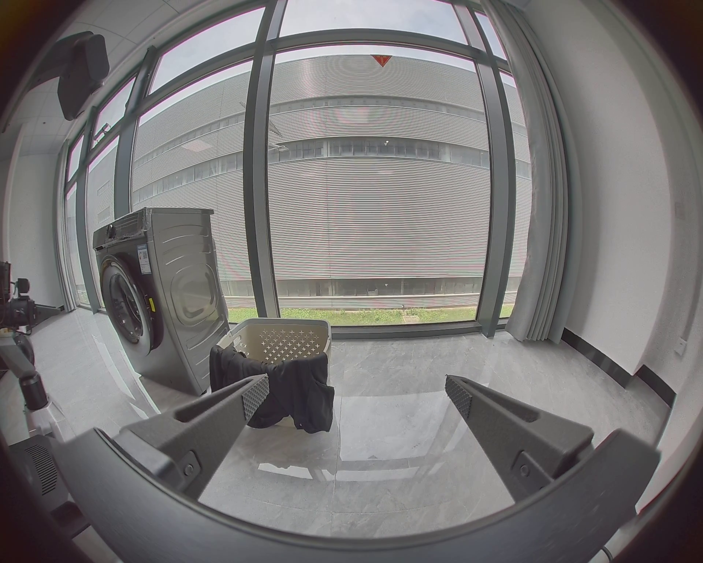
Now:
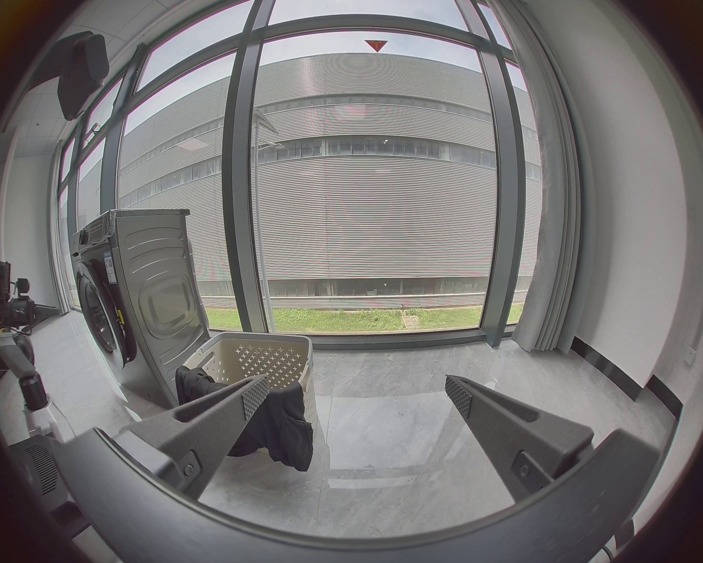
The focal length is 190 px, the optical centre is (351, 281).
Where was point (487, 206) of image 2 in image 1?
[481, 208]
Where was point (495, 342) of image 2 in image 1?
[489, 333]
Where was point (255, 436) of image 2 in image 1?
[282, 403]
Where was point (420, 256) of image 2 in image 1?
[420, 254]
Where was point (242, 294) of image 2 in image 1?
[260, 289]
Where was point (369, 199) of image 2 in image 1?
[375, 203]
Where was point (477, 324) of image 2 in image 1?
[473, 318]
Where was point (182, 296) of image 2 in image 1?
[206, 289]
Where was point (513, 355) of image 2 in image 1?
[507, 345]
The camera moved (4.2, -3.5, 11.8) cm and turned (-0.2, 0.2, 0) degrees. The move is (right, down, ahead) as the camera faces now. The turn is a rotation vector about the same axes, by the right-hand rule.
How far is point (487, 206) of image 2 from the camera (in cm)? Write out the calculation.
Match in image 1: (481, 208)
Lens distortion: too large to triangulate
Estimated depth ≈ 91.8 cm
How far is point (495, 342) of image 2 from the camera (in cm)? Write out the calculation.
Match in image 1: (489, 333)
Lens distortion: too large to triangulate
Estimated depth ≈ 98.1 cm
